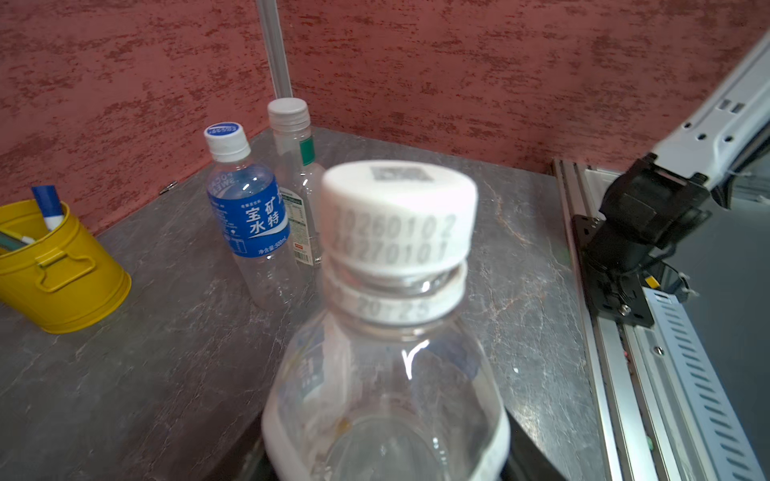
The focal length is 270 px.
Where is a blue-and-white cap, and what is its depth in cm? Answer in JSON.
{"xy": [225, 140], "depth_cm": 22.0}
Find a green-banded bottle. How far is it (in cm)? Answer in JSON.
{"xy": [294, 144], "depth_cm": 28.7}
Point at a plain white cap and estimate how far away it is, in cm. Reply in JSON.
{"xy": [287, 111], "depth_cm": 26.7}
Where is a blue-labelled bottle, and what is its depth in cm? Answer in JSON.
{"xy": [249, 217], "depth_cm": 24.9}
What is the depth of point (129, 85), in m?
0.449
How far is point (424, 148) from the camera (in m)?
0.745
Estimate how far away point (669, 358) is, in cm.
32.0
